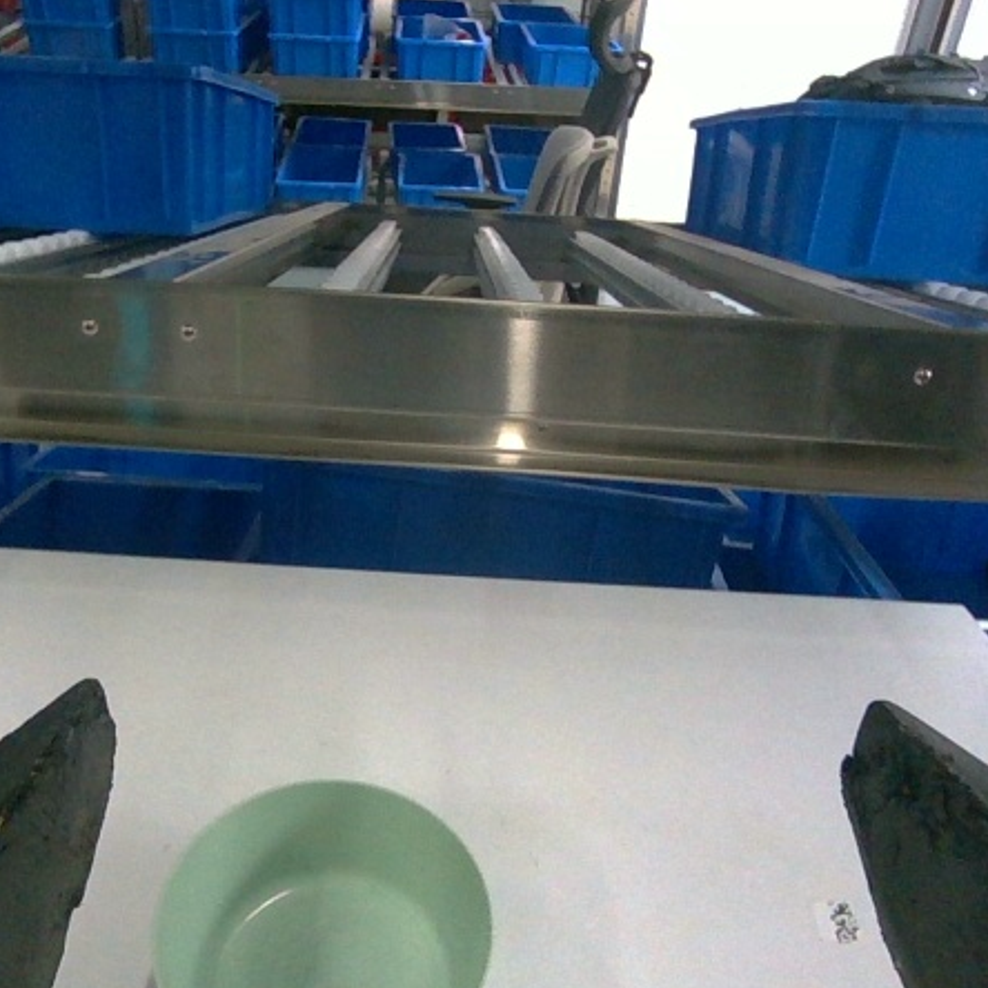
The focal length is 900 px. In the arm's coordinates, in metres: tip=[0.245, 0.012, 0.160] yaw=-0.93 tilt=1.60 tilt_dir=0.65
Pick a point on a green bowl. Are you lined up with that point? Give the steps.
Green bowl: pixel (325, 913)
Going straight down, the gripper lands: below the picture
Error right in the picture: about -0.036 m
Error up in the picture: about 0.167 m
Picture right, in the arm's axes = (cos(yaw), sin(yaw)) = (cos(-0.93), sin(-0.93)) = (0.598, -0.802)
Picture up, in the arm's axes = (-sin(yaw), cos(yaw)) = (0.802, 0.598)
Move = error right * picture right + error up * picture up = -0.036 * (0.598, -0.802) + 0.167 * (0.802, 0.598) = (0.112, 0.129) m
Target = tip + move = (0.245, 0.012) + (0.112, 0.129) = (0.357, 0.141) m
Distance to move = sqrt(0.112^2 + 0.129^2) = 0.171 m
Lined up (within 0.02 m)? 0.171 >= 0.02, so no
